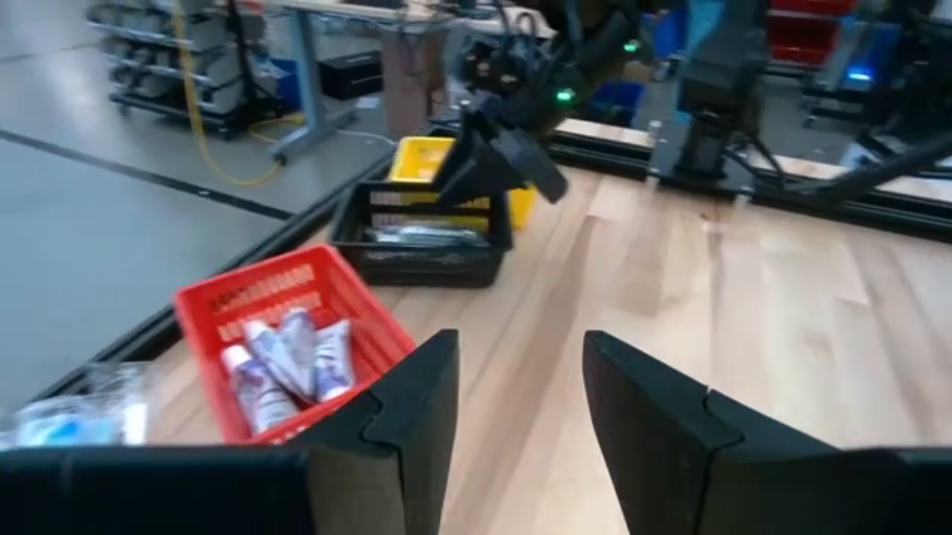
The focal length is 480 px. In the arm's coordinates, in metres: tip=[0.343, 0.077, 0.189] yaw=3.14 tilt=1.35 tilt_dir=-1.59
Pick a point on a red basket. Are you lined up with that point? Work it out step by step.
Red basket: at (244, 290)
Spot straight below the gripper: below the image
Offset right in the image ≈ -0.178 m
Offset up in the image ≈ 0.211 m
Image right, in the arm's axes = (cos(yaw), sin(yaw)) = (cos(3.14), sin(3.14)) = (-1.000, 0.002)
Image up, in the arm's axes = (-sin(yaw), cos(yaw)) = (-0.002, -1.000)
Move = offset right × image right + offset up × image up = -0.178 × (-1.000, 0.002) + 0.211 × (-0.002, -1.000) = (0.178, -0.211) m
Goal = tip + move = (0.343, 0.077) + (0.178, -0.211) = (0.521, -0.134) m
Distance to move = √(0.178² + (-0.211)²) = 0.276 m
Lined up (within 0.02 m)? 0.276 ≥ 0.02, so no
